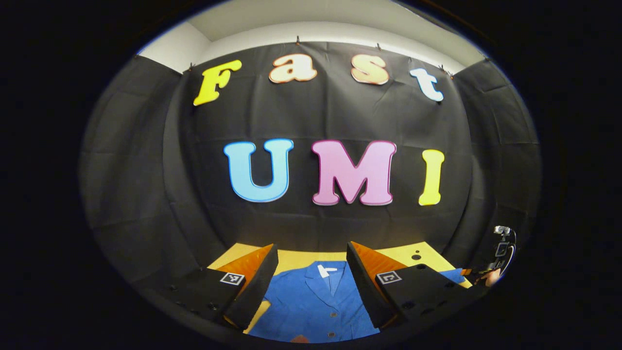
Which has the larger depth value, the spot at pixel (306, 227) or the spot at pixel (328, 124)?
spot at pixel (306, 227)

Distance of the spot at pixel (342, 114) from the lens? In mm, please. Number only.
641

What's the range from the camera to the spot at pixel (226, 225)? In mm, please. Number only.
827

How far is the spot at pixel (290, 180) from me, looking through this camera? In mm, please. Number only.
726

Which one's further back, the spot at pixel (206, 188) or the spot at pixel (421, 148)?
spot at pixel (206, 188)

What's the spatial distance between the spot at pixel (328, 124) and the spot at pixel (206, 188)? In mm, please. Number only.
794

What's the spatial distance between the spot at pixel (421, 148) and the spot at pixel (306, 227)? In mm, please. Number only.
758

